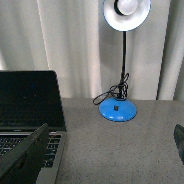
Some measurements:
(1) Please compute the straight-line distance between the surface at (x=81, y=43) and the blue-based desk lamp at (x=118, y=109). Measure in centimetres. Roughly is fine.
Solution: ~27 cm
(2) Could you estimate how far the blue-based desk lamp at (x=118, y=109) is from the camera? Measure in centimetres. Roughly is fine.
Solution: The depth is 53 cm.
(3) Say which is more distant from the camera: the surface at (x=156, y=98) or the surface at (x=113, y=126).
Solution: The surface at (x=156, y=98) lies farther out.
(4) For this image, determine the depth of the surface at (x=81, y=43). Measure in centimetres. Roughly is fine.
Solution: I'd estimate 56 cm.
